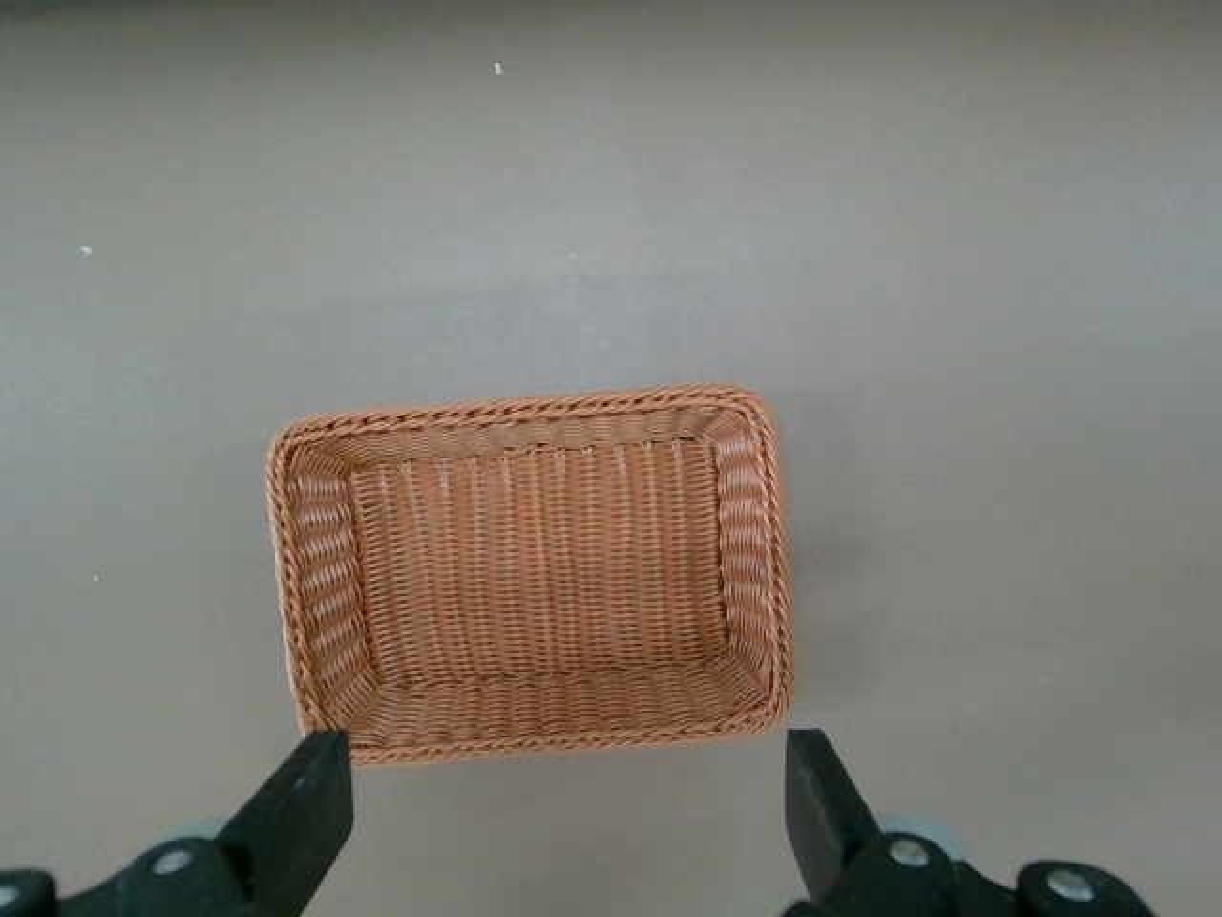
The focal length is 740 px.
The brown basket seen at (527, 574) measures 0.243 m across.
